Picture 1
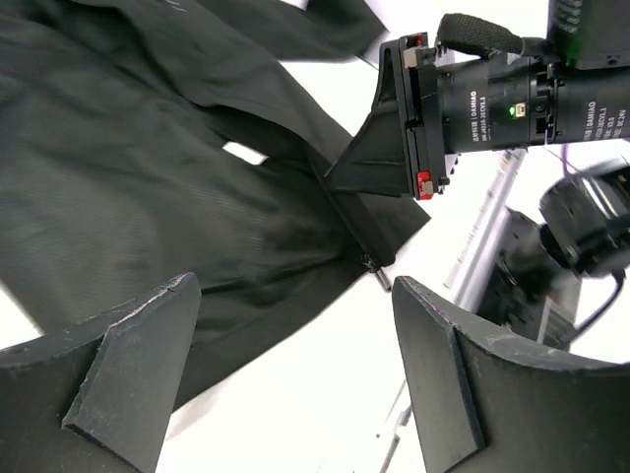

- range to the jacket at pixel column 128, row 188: 29.4cm
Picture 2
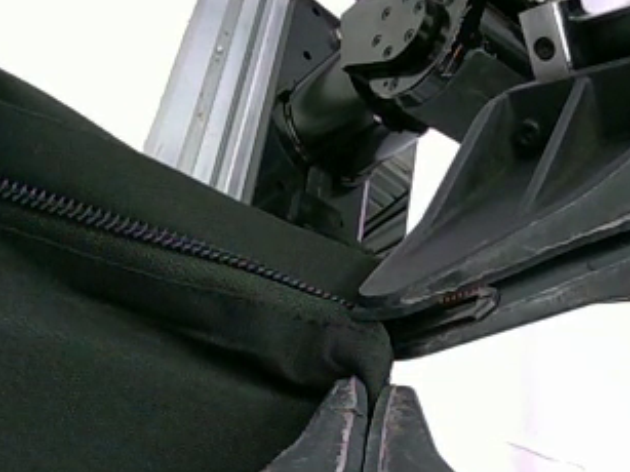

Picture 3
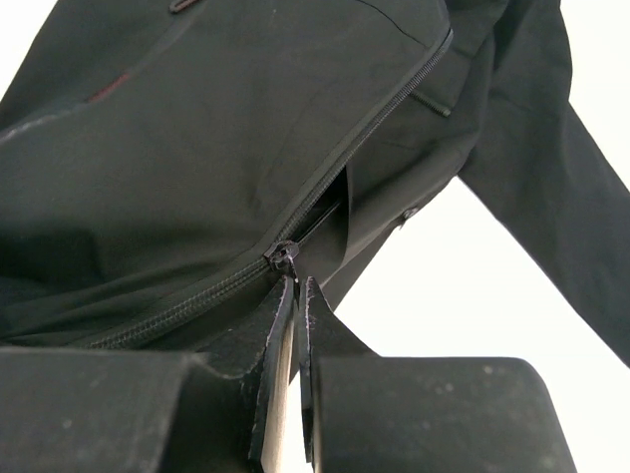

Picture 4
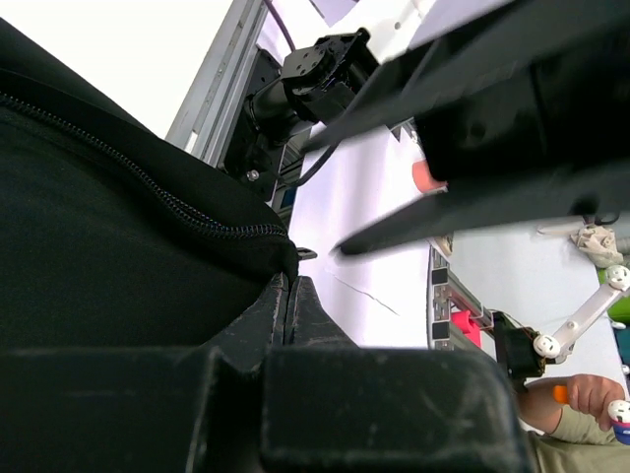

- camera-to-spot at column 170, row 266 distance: 17.4cm
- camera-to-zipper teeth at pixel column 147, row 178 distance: 17.2cm
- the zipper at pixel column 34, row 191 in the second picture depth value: 18.7cm
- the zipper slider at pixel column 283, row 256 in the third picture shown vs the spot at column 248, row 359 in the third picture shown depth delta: 10.3cm
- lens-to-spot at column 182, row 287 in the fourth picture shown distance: 17.2cm
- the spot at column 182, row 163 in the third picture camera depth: 25.3cm
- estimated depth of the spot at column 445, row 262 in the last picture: 81.7cm
